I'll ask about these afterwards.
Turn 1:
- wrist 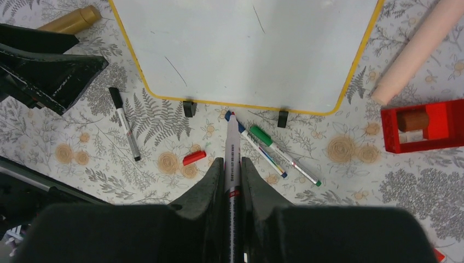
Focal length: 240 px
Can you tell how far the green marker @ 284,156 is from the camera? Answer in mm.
377
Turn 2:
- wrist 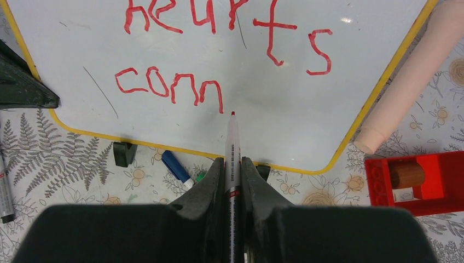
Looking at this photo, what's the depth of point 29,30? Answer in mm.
188
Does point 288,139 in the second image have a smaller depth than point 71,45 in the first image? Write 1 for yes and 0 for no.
1
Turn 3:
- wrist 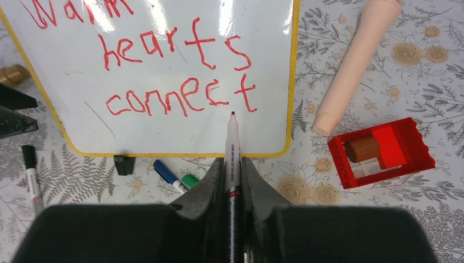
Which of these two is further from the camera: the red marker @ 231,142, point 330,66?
point 330,66
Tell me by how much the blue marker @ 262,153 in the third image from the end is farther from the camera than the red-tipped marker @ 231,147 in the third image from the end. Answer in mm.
240
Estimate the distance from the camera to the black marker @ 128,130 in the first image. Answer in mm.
420
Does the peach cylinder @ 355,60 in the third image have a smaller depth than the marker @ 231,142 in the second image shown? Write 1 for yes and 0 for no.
0
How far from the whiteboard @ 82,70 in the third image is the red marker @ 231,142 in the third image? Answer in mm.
219
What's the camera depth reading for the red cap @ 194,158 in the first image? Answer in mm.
401
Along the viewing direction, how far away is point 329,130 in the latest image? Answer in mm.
299
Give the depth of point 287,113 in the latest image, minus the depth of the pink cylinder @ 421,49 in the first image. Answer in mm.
-53
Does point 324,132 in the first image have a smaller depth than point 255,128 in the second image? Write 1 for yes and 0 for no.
0
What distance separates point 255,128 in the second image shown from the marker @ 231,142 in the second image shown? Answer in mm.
93
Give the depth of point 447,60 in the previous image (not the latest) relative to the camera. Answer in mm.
305
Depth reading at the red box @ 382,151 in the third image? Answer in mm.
291
